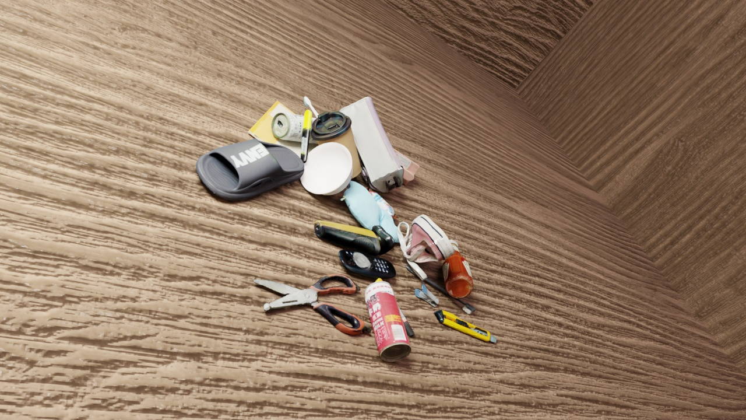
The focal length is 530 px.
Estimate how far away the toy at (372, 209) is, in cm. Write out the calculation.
Edge pixels: (343, 194), (397, 232)
Real size across the view ≈ 14.2 cm
Apparent size = √((397 − 343)² + (232 − 194)²) = 66 px
Depth = focal length × real size / apparent size = 530 × 14.2 / 66 = 114.0 cm
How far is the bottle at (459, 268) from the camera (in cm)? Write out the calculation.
Edge pixels: (452, 240), (461, 298)
Real size across the view ≈ 13.2 cm
Apparent size = √((461 − 452)² + (298 − 240)²) = 59 px
Depth = focal length × real size / apparent size = 530 × 13.2 / 59 = 118.6 cm
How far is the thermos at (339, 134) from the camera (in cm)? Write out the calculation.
Edge pixels: (312, 123), (361, 169)
Real size across the view ≈ 15.0 cm
Apparent size = √((361 − 312)² + (169 − 123)²) = 67 px
Depth = focal length × real size / apparent size = 530 × 15.0 / 67 = 118.7 cm
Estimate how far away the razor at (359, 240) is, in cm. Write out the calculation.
Edge pixels: (316, 235), (394, 242)
Real size across the view ≈ 15.3 cm
Apparent size = √((394 − 316)² + (242 − 235)²) = 78 px
Depth = focal length × real size / apparent size = 530 × 15.3 / 78 = 104.0 cm
